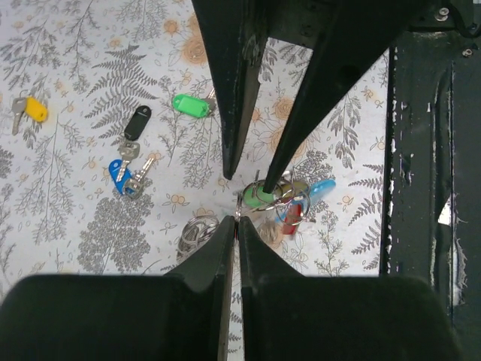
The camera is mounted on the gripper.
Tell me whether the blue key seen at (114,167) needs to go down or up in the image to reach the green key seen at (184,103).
up
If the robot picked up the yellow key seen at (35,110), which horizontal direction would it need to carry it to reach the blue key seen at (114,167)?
right
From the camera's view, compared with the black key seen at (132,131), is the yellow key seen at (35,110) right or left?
left
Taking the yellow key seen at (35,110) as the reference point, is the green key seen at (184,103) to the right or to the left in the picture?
right
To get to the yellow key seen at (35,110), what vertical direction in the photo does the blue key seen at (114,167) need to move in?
up
